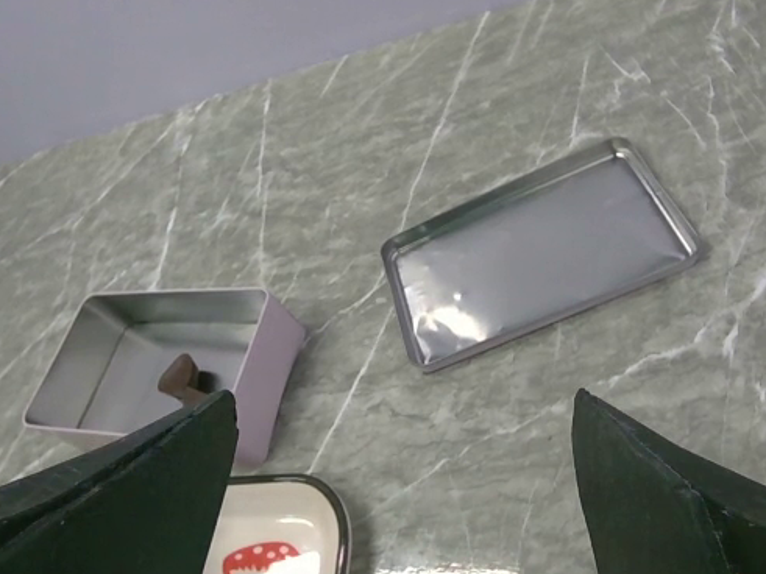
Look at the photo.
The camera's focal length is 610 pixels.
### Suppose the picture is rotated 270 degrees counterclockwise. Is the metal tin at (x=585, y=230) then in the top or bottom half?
Bottom

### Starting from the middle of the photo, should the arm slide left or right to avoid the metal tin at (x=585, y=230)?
Left

